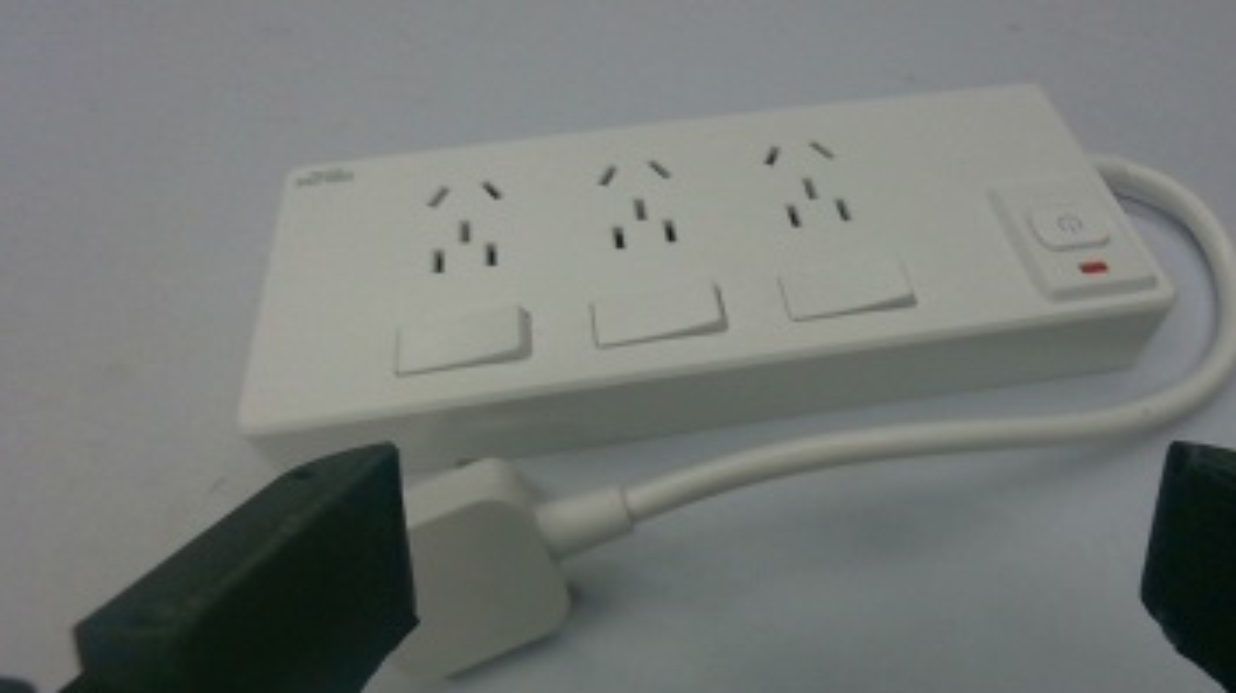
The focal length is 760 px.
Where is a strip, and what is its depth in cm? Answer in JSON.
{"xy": [698, 264], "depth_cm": 18.4}
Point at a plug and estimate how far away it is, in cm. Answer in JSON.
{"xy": [481, 568], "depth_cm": 13.9}
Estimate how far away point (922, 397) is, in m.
0.190
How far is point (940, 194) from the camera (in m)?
0.196
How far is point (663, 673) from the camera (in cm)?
15.6
